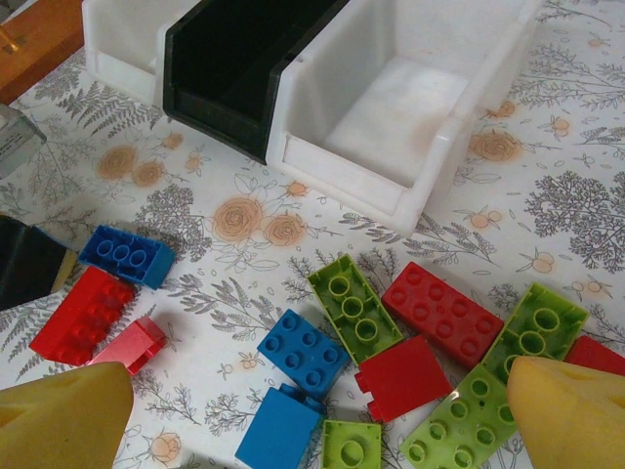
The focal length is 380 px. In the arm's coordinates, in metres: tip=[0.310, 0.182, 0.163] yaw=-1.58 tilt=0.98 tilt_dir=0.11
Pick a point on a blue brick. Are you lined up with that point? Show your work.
Blue brick: at (307, 356)
Going straight down, the gripper lands at: (363, 421)
Gap right in the picture ≈ -0.029 m
Gap up in the picture ≈ 0.035 m
Picture right, in the arm's axes = (cos(yaw), sin(yaw)) = (cos(-1.58), sin(-1.58)) = (-0.009, -1.000)
Picture up, in the arm's axes = (-sin(yaw), cos(yaw)) = (1.000, -0.009)
Move = gap right × picture right + gap up × picture up = -0.029 × (-0.009, -1.000) + 0.035 × (1.000, -0.009) = (0.035, 0.029) m
New position = tip + move = (0.310, 0.182) + (0.035, 0.029) = (0.345, 0.211) m
Length of the move = √(0.035² + 0.029²) = 0.045 m
Lined up (within 0.02 m)? 0.045 ≥ 0.02, so no
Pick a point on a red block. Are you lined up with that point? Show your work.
Red block: at (456, 324)
Going straight down, the gripper lands at: (363, 421)
Gap right in the picture ≈ 0.058 m
Gap up in the picture ≈ 0.048 m
Picture right, in the arm's axes = (cos(yaw), sin(yaw)) = (cos(-1.58), sin(-1.58)) = (-0.009, -1.000)
Picture up, in the arm's axes = (-sin(yaw), cos(yaw)) = (1.000, -0.009)
Move = gap right × picture right + gap up × picture up = 0.058 × (-0.009, -1.000) + 0.048 × (1.000, -0.009) = (0.047, -0.058) m
New position = tip + move = (0.310, 0.182) + (0.047, -0.058) = (0.357, 0.124) m
Length of the move = √(0.047² + (-0.058)²) = 0.075 m
Lined up (within 0.02 m)? 0.075 ≥ 0.02, so no
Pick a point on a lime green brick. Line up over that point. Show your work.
Lime green brick: at (365, 327)
Going straight down, the gripper lands at: (363, 421)
Gap right in the picture ≈ 0.006 m
Gap up in the picture ≈ 0.052 m
Picture right, in the arm's axes = (cos(yaw), sin(yaw)) = (cos(-1.58), sin(-1.58)) = (-0.009, -1.000)
Picture up, in the arm's axes = (-sin(yaw), cos(yaw)) = (1.000, -0.009)
Move = gap right × picture right + gap up × picture up = 0.006 × (-0.009, -1.000) + 0.052 × (1.000, -0.009) = (0.052, -0.006) m
New position = tip + move = (0.310, 0.182) + (0.052, -0.006) = (0.362, 0.176) m
Length of the move = √(0.052² + (-0.006)²) = 0.052 m
Lined up before moving (within 0.02 m)? 0.052 ≥ 0.02, so no
